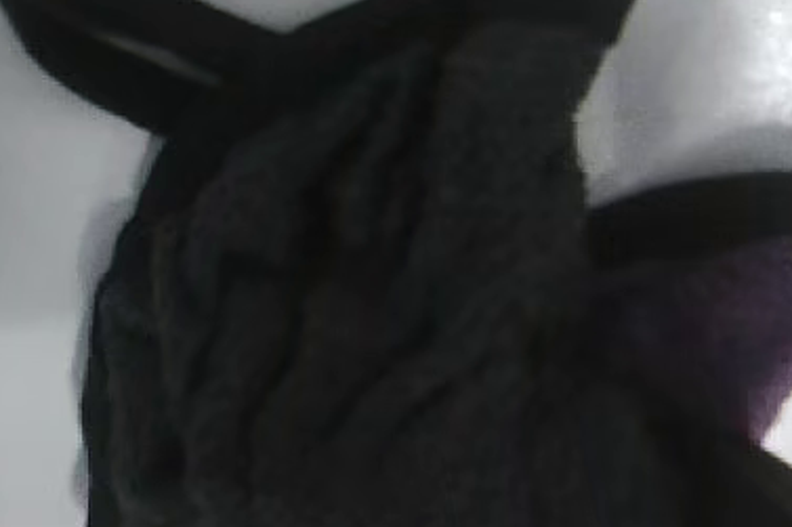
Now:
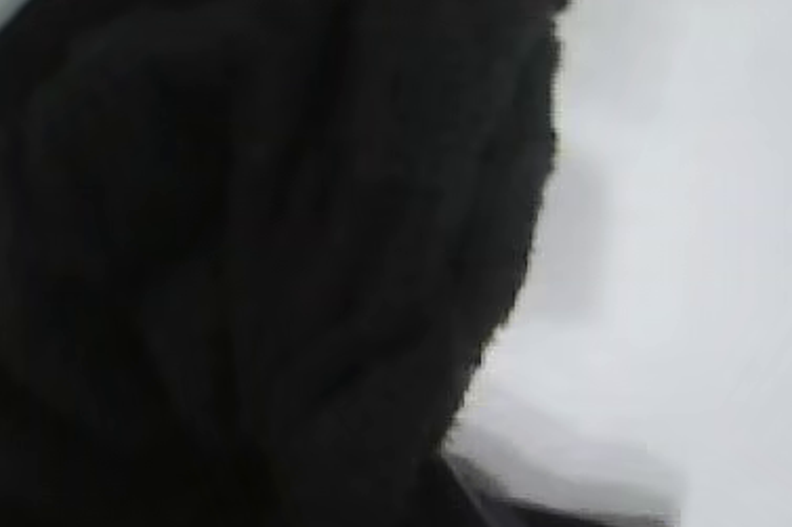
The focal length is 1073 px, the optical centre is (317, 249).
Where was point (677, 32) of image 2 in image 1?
out of view
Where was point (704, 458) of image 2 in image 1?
out of view
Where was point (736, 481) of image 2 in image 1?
out of view
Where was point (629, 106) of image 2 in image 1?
out of view
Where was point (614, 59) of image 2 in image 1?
out of view
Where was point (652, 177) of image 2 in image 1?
out of view
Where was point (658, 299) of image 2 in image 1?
out of view
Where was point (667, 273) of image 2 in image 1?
out of view
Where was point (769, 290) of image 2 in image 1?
out of view
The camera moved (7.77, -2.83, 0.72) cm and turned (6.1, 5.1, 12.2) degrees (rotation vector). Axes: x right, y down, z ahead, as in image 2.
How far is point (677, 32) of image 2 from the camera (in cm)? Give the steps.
Match in image 1: out of view, so can't triangulate
Depth: about 14.0 cm
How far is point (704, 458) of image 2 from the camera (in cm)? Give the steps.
Match in image 1: out of view, so can't triangulate
Depth: about 16.0 cm
